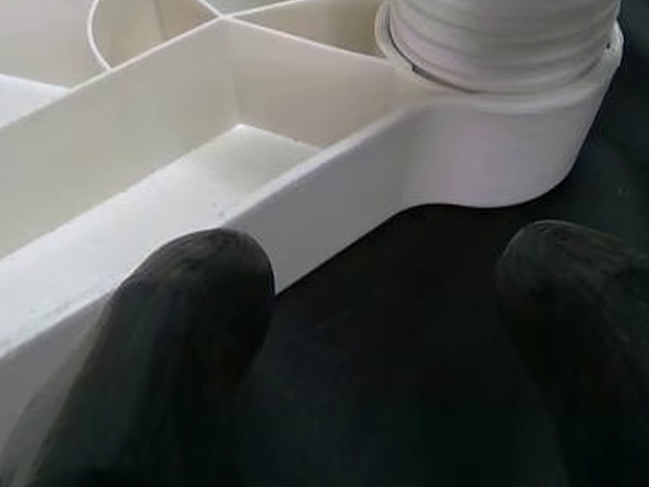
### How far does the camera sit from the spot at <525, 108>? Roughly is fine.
138 millimeters

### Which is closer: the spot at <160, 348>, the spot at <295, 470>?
the spot at <160, 348>

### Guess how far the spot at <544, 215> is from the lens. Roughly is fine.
163 millimeters

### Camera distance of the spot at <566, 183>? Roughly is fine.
172 millimeters

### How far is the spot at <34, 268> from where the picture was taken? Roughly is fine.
149 millimeters

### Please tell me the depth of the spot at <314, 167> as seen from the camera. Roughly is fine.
125 millimeters

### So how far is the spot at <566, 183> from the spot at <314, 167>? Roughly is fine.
78 millimeters

